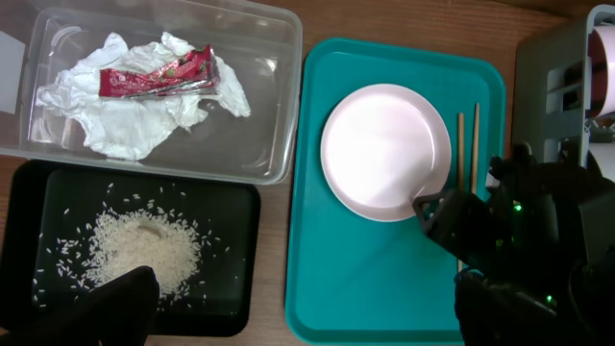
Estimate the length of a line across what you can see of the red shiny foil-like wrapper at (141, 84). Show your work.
Actual span: about 13.3 cm
Opposite edges: (99, 94), (216, 67)
Apparent span = sqrt((216 - 99)^2 + (94 - 67)^2) = 120 px
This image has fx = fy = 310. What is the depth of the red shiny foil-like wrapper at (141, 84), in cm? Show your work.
Depth = focal length * actual span / apparent span = 310 * 13.3 / 120 = 34.4 cm
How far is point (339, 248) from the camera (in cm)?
43.1
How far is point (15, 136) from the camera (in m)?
0.354
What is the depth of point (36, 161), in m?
0.360
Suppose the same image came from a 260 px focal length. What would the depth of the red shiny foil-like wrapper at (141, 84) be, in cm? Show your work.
Depth = focal length * actual span / apparent span = 260 * 13.3 / 120 = 28.8 cm
